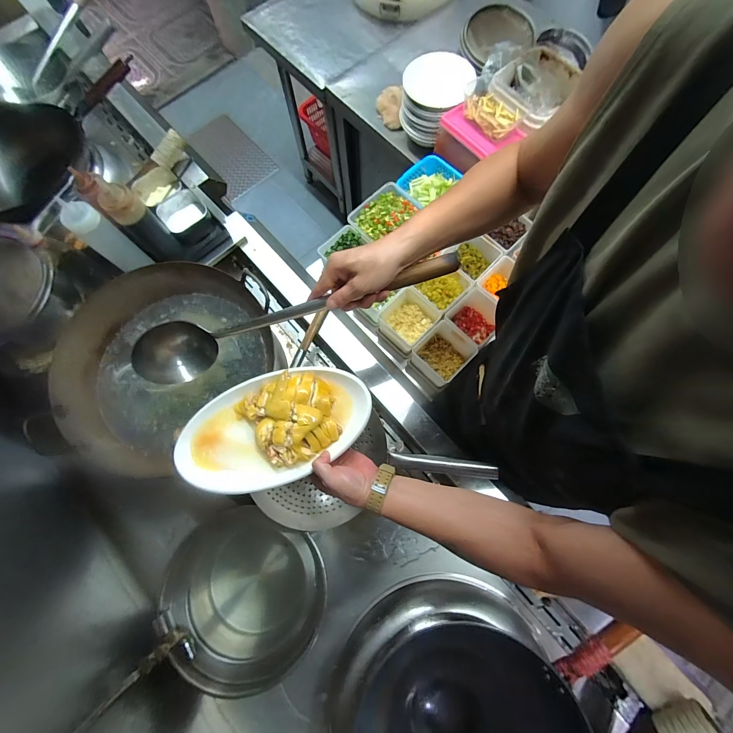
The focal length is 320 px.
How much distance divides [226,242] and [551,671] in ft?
3.595

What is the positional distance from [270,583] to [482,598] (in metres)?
0.466

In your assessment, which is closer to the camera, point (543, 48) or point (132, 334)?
point (132, 334)

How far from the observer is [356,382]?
550 millimetres

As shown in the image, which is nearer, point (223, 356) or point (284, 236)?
point (223, 356)

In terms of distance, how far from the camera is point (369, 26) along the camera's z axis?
1122 mm

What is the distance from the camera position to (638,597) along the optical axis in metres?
0.251

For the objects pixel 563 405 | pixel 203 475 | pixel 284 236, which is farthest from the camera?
pixel 284 236

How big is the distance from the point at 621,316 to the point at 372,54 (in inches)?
53.56

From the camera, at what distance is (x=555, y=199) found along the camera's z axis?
30.4cm

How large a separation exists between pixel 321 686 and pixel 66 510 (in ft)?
2.189

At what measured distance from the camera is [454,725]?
58.4 cm

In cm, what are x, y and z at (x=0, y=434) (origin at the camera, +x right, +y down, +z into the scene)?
(-80.8, 15.1, 69.6)

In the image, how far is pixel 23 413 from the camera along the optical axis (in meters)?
0.729

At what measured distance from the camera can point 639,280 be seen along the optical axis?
0.229m

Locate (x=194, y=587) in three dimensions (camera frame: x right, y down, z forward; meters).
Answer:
(-0.339, 0.434, 0.621)

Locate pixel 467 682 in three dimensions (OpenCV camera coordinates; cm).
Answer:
(19.6, 61.3, 61.2)

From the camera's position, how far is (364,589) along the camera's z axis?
66.9cm

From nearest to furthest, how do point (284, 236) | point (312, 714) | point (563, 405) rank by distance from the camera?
point (563, 405), point (312, 714), point (284, 236)

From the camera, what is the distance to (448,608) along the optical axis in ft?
2.063

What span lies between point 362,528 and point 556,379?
0.558 metres

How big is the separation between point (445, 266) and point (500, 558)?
389mm
